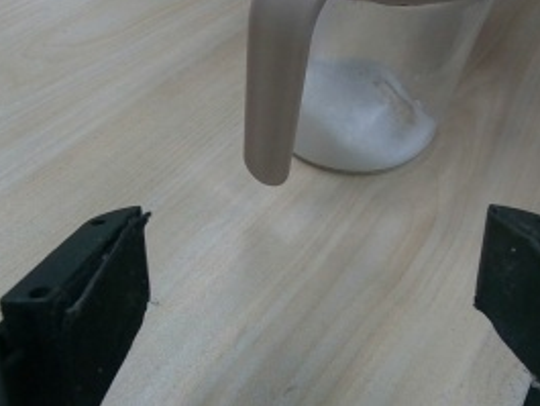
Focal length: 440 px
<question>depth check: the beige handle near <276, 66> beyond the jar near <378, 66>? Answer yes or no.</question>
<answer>No</answer>
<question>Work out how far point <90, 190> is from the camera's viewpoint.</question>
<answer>17.2 cm</answer>
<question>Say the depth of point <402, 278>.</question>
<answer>15.5 cm</answer>
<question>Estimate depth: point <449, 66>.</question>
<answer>15.8 cm</answer>
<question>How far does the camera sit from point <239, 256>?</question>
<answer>15.8 cm</answer>
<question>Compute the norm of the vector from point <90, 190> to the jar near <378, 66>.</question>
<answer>11.6 cm</answer>
